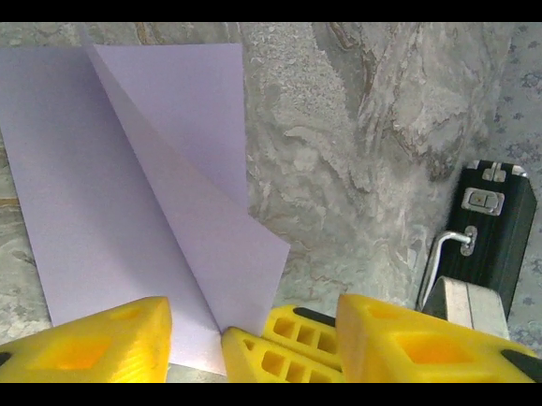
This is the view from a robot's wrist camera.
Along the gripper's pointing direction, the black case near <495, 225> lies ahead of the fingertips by 28.9 cm.
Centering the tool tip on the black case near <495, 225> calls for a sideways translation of 28.2 cm right.
